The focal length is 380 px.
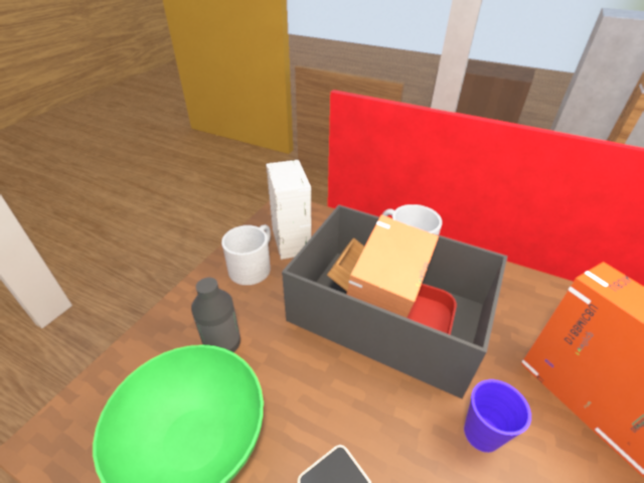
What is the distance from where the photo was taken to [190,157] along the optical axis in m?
2.533

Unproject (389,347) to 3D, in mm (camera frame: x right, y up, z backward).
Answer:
(100, -157, -559)

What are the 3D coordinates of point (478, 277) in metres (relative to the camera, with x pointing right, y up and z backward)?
(0.269, -0.061, -0.652)

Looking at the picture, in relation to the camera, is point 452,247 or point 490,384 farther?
point 452,247

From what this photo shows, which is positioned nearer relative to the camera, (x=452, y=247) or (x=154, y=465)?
(x=154, y=465)

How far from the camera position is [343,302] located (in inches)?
21.58

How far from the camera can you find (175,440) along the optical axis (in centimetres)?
50.0

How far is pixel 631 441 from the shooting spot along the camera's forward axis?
0.474 metres

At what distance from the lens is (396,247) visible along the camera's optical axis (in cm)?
57.9

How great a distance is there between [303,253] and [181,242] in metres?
1.429

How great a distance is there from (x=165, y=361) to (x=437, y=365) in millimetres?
379

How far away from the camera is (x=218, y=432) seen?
0.508 m

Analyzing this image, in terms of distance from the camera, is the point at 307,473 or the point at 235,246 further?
the point at 235,246

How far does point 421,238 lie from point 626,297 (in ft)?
0.851

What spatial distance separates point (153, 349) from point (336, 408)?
30.6cm

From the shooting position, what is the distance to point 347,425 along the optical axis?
0.521 m

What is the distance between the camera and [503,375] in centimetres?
58.0
